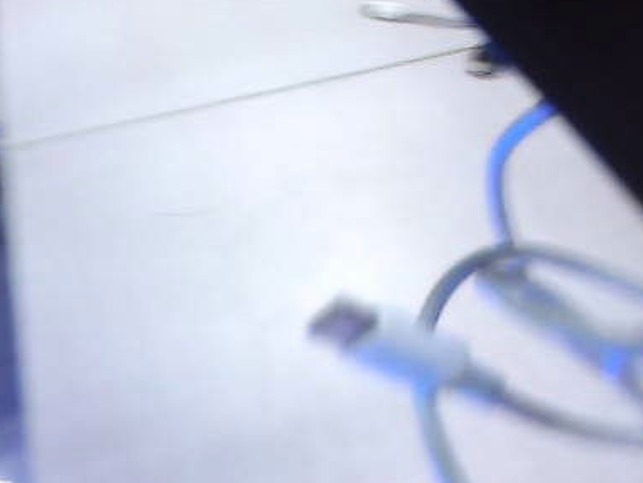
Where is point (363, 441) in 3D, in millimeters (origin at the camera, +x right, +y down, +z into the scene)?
(18, 84, 330)

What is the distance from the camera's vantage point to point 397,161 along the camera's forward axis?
0.45m

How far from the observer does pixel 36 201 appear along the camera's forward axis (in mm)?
431

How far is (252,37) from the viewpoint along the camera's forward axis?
533mm

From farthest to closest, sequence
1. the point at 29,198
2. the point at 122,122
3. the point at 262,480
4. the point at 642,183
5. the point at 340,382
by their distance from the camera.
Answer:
the point at 122,122 → the point at 29,198 → the point at 340,382 → the point at 262,480 → the point at 642,183

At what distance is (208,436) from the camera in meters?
0.33

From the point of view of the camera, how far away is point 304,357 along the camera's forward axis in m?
0.36

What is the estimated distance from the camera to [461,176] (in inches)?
17.19

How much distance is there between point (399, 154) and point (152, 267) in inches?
6.15

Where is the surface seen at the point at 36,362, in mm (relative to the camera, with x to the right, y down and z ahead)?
(-130, 55, 361)

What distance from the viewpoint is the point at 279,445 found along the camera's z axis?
32.9 cm

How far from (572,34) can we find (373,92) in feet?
1.34

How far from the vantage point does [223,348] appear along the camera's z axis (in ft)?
1.19

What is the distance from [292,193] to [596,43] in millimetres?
346

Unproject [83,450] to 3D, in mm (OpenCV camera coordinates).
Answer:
(-99, 87, 331)

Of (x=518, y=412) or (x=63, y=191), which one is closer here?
(x=518, y=412)

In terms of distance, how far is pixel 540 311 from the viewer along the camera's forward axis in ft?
1.22

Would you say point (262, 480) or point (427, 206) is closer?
point (262, 480)

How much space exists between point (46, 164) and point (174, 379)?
0.17 m

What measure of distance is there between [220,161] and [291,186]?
4.8 cm

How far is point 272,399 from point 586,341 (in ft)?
0.49

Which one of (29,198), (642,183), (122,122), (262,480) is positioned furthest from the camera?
(122,122)
